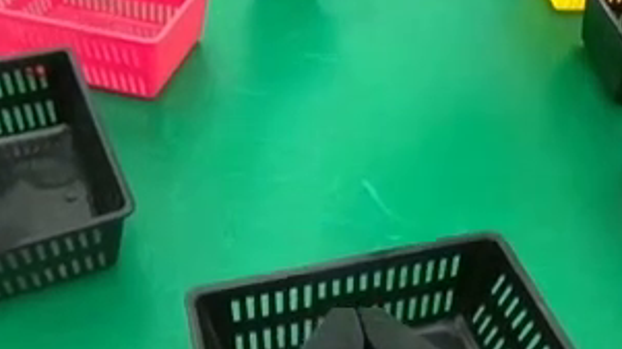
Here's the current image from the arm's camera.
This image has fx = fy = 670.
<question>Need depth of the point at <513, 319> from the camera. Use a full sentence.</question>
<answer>The camera is separated from the point at <513, 319> by 11.8 inches.</answer>
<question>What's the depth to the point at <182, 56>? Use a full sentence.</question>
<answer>Looking through the camera, the point at <182, 56> is about 19.1 inches away.</answer>
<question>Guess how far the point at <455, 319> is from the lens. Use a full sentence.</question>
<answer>The point at <455, 319> lies at roughly 13.1 inches from the camera.</answer>
